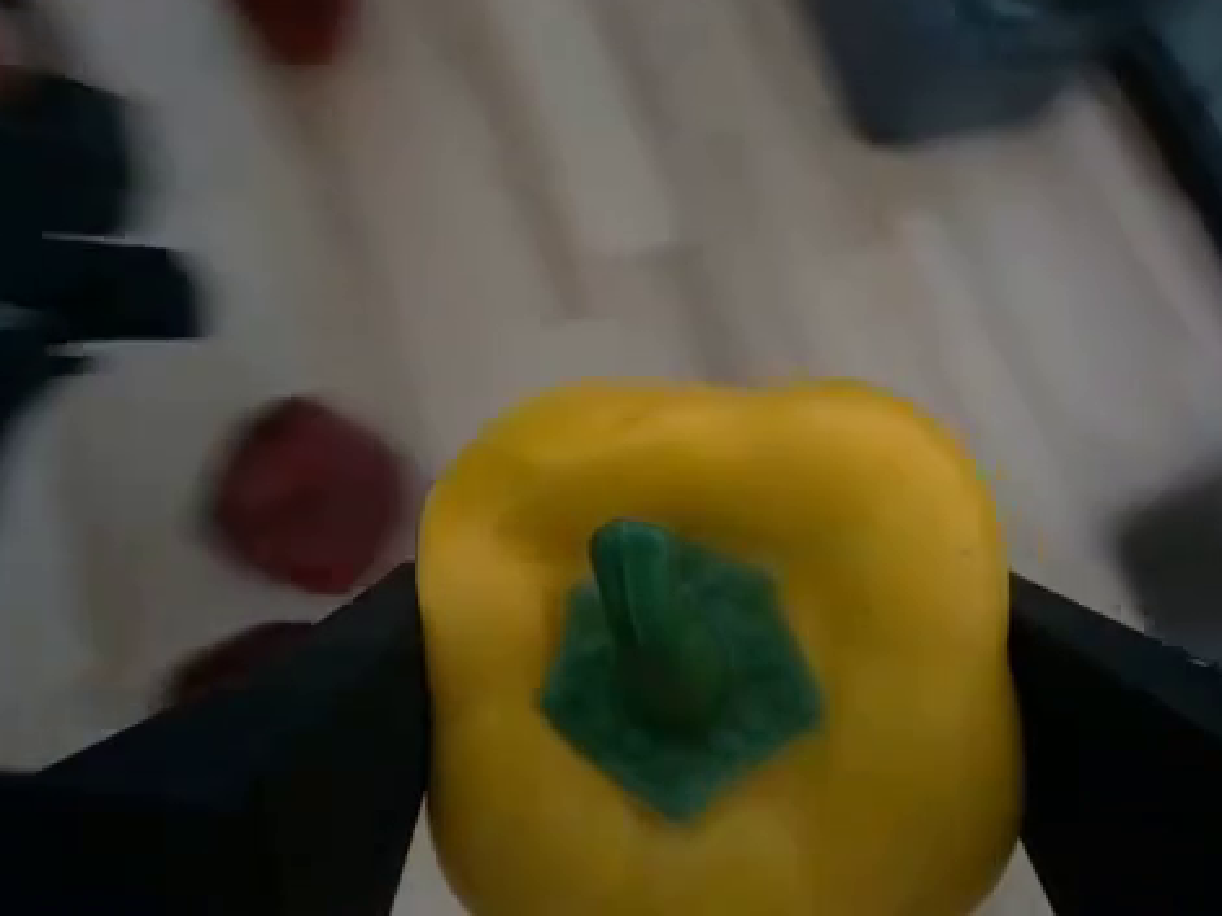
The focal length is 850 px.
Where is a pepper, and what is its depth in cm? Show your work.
Location: (712, 569)
Edge pixels: (429, 648), (1002, 648)
Span in pixels = 1002 - 429 = 573 px
Physical span ≈ 6.0 cm
Depth = focal length * physical span / span in pixels = 850 * 6.0 / 573 = 8.9 cm
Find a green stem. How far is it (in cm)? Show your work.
Location: (670, 655)
Edge pixels: (640, 523), (687, 734)
Span in pixels = sqrt((687 - 640)^2 + (734 - 523)^2) = 216 px
Physical span ≈ 2.3 cm
Depth = focal length * physical span / span in pixels = 850 * 2.3 / 216 = 9.1 cm
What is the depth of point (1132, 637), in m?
0.084
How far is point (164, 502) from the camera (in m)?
0.324
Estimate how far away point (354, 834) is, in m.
0.074
